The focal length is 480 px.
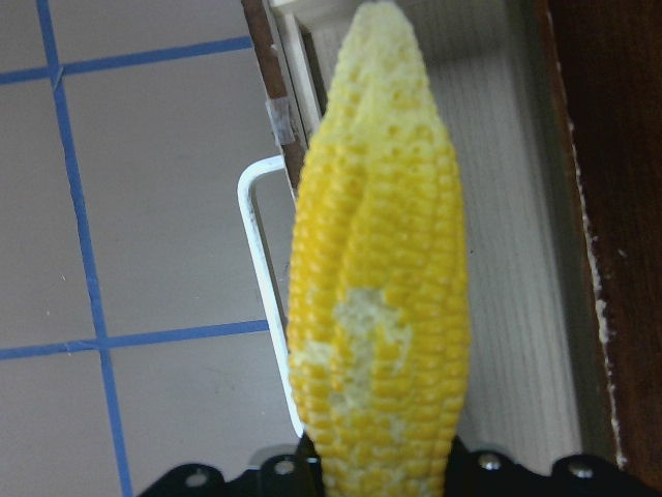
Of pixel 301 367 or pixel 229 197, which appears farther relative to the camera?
pixel 229 197

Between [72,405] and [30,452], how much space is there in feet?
0.209

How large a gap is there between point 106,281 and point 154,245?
0.178 feet

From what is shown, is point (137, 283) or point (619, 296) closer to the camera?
point (619, 296)

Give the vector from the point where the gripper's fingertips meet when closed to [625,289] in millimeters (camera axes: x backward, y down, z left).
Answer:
(-34, -42, -106)

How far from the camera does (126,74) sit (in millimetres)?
396

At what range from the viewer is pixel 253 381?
1.389 ft

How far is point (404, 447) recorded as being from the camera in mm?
113

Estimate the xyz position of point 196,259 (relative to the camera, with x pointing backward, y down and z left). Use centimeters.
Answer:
(-41.2, 1.0, 12.0)

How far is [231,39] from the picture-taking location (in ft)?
1.280

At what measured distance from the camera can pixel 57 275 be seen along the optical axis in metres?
0.417

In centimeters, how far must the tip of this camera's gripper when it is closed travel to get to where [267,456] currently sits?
30.4

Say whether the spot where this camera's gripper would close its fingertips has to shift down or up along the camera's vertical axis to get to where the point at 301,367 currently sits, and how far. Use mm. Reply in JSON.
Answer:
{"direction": "up", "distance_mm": 29}

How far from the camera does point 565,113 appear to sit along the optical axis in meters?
0.198

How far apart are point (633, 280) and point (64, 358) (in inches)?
17.31

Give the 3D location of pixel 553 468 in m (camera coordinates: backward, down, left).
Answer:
(-0.110, 0.051, -0.050)

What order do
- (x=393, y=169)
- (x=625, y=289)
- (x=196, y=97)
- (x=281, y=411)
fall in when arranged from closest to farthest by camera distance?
(x=393, y=169)
(x=625, y=289)
(x=196, y=97)
(x=281, y=411)

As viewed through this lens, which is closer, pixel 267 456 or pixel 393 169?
pixel 393 169

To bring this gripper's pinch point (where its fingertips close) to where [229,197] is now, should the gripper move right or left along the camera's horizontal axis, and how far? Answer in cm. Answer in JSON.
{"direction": "left", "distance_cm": 10.2}

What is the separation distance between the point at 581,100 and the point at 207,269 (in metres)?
0.314

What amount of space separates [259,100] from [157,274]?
0.565 feet

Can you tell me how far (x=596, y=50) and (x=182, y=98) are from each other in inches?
12.37

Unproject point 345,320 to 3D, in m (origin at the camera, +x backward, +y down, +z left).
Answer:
(-0.111, 0.017, -0.002)

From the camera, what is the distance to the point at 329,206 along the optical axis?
4.41 inches

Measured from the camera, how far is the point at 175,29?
39.0 cm

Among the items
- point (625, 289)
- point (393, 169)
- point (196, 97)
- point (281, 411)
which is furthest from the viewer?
point (281, 411)

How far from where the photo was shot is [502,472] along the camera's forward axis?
0.355 ft
